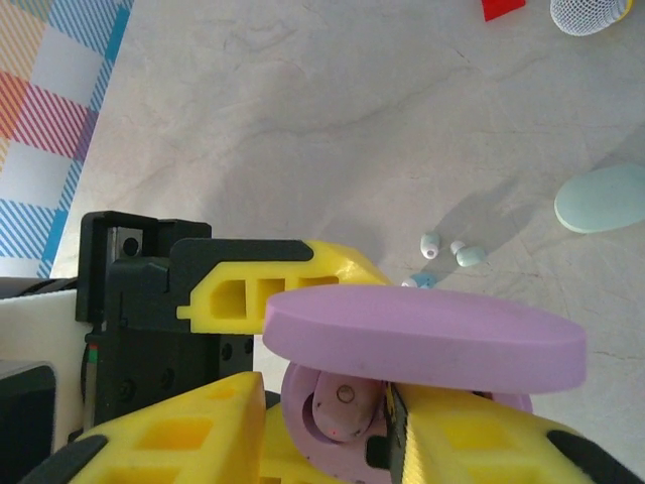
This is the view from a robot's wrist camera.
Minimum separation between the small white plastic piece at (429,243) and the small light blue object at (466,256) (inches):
0.4
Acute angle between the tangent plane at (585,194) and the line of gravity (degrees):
87
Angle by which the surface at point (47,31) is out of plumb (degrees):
0
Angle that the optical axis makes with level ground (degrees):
61
